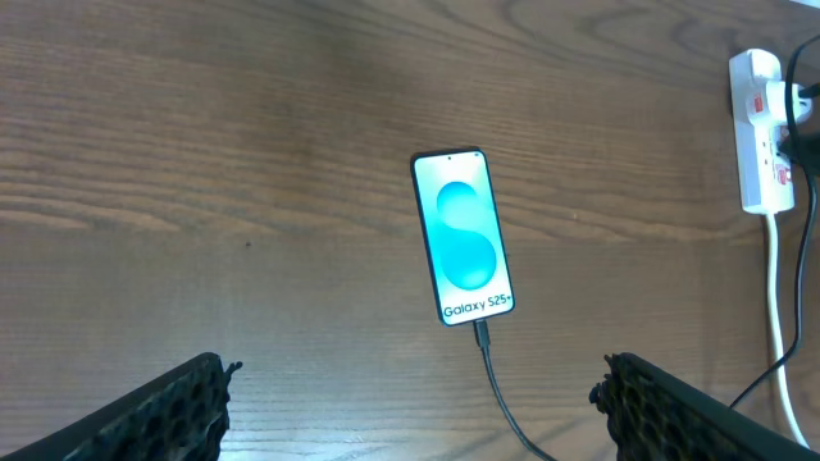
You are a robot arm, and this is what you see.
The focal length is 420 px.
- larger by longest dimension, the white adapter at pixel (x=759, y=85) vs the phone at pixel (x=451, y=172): the white adapter
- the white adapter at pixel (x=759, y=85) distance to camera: 49.5 centimetres
